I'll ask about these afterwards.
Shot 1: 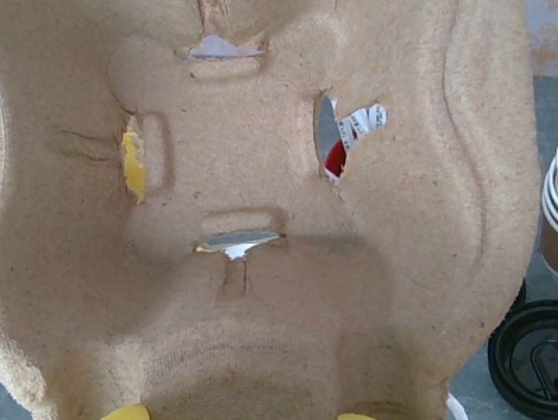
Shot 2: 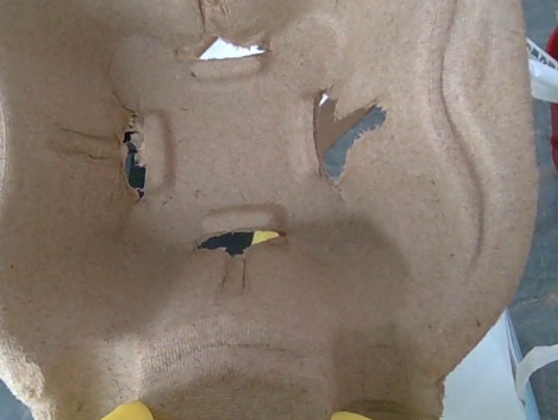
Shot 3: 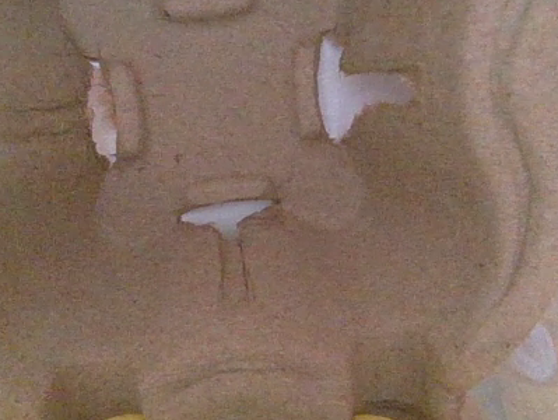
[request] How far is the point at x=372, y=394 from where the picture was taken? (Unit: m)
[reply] 0.09 m
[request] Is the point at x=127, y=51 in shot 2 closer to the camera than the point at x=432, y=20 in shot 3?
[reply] nope
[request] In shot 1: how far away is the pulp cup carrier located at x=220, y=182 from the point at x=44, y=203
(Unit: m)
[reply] 0.04 m
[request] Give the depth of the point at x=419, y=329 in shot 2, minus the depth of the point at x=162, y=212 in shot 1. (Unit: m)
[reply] -0.03 m
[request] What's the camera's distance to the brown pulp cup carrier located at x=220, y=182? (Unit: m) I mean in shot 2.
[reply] 0.12 m
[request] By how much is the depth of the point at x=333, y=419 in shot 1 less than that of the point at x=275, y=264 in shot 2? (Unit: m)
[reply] 0.02 m
